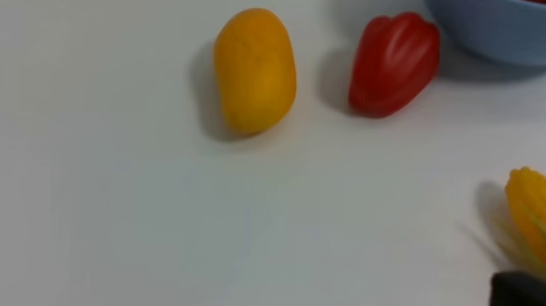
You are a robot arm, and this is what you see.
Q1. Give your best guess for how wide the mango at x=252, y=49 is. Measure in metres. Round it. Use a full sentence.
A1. The physical width of the mango at x=252, y=49 comes out to 0.06 m.

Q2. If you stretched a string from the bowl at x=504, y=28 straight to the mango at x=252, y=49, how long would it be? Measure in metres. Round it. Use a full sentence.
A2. The bowl at x=504, y=28 and the mango at x=252, y=49 sit about 0.17 m from each other.

